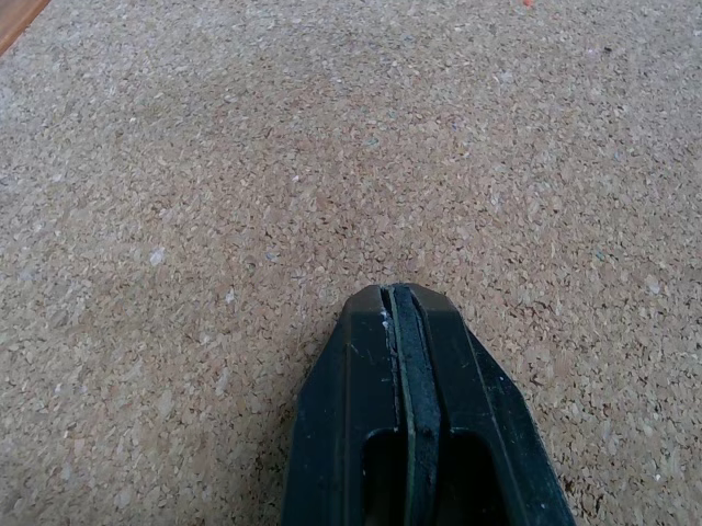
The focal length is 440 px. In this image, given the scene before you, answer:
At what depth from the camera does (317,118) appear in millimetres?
135

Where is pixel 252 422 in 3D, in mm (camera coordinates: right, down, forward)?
(-22, 35, 96)

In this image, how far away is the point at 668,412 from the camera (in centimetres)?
9.6

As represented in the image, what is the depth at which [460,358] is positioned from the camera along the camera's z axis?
68 mm

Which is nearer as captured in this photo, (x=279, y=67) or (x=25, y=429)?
(x=25, y=429)

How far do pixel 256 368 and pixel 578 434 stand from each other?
0.243ft

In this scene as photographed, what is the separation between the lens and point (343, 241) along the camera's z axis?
0.379ft

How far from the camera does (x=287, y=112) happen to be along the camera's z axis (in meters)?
0.137

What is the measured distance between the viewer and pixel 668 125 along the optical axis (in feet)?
0.429

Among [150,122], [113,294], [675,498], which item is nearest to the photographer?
[675,498]

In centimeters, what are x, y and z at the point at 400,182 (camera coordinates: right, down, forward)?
(1.4, -2.4, 12.4)

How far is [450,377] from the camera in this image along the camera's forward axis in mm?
65

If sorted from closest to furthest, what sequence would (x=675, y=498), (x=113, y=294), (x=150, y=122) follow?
(x=675, y=498) < (x=113, y=294) < (x=150, y=122)

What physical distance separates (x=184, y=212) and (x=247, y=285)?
0.031 metres

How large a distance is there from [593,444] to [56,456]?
11.8 centimetres

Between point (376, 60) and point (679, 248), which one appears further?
point (376, 60)

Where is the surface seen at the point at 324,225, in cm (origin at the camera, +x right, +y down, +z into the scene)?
(-0.7, -1.1, 11.8)

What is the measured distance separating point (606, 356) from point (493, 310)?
2.8cm

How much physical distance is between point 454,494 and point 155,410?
0.229ft

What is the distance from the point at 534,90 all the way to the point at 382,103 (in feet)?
0.162

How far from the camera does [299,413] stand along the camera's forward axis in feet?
0.213

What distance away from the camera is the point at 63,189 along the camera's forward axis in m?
0.128

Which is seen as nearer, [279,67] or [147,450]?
[147,450]
